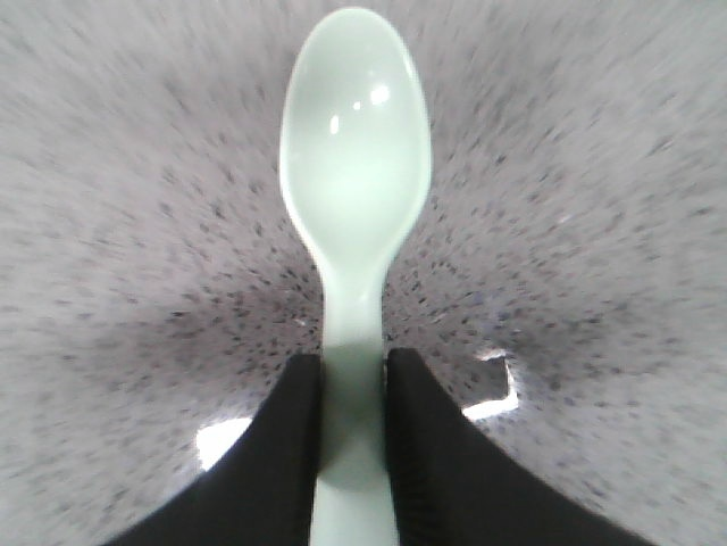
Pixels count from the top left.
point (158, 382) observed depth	16.4 cm.
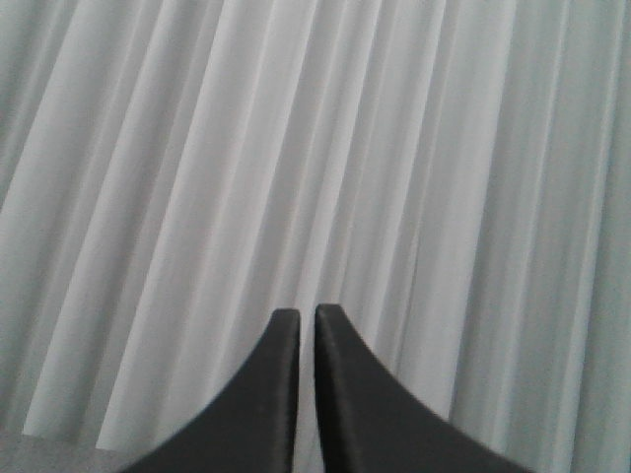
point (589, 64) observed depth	104.7 cm.
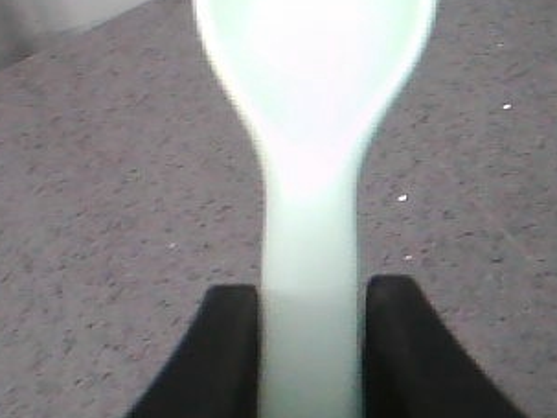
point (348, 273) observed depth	11.2 cm.
